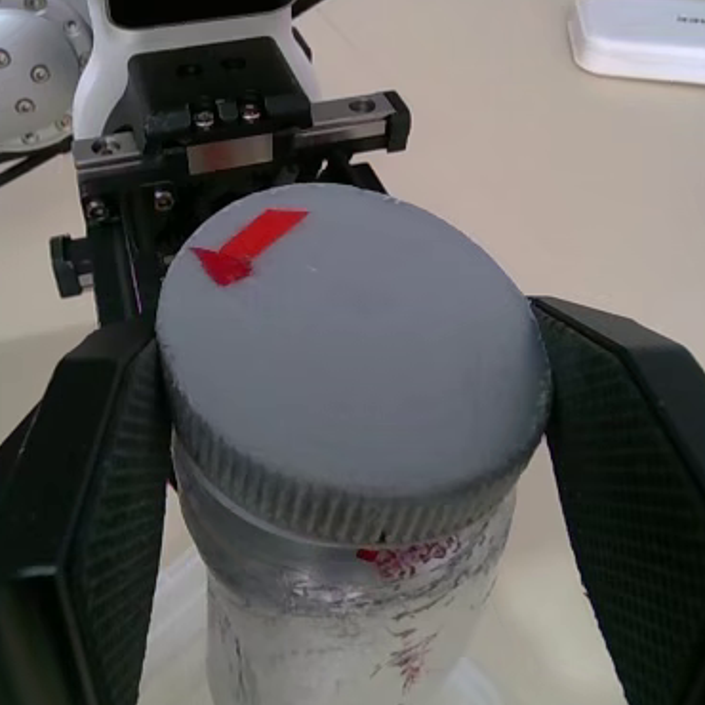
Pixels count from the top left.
Query: Is the breadth of the grey lid smaller than 9 cm? (Y/N)
Result: Y
Query: What distance separates the grey lid from the camera? Tell me briefly.
Result: About 8.4 cm.
